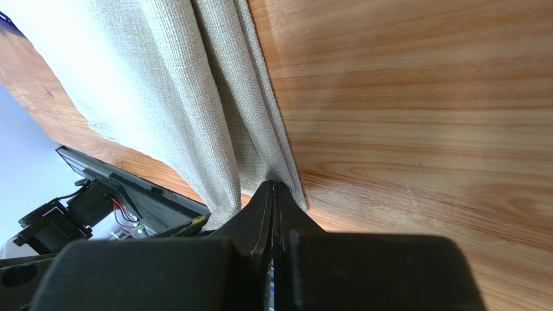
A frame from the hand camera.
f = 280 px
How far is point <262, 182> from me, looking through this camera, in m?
0.141 metres
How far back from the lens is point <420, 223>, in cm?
10.9 centimetres
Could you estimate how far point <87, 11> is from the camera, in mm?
148 millimetres
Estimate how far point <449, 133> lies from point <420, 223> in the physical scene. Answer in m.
0.044 metres
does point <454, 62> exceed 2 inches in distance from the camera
yes
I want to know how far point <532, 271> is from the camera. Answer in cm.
9.2 centimetres
